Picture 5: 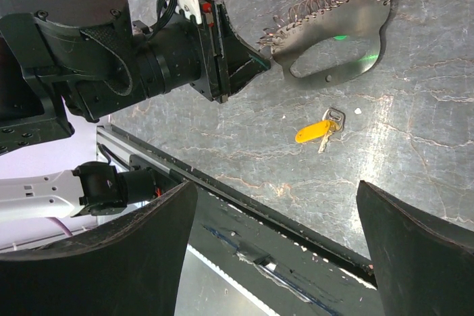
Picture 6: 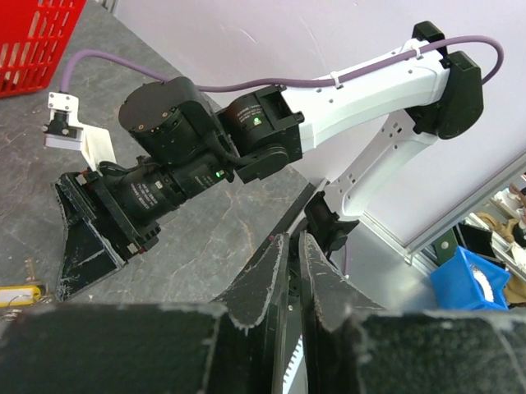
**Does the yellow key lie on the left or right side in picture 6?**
Left

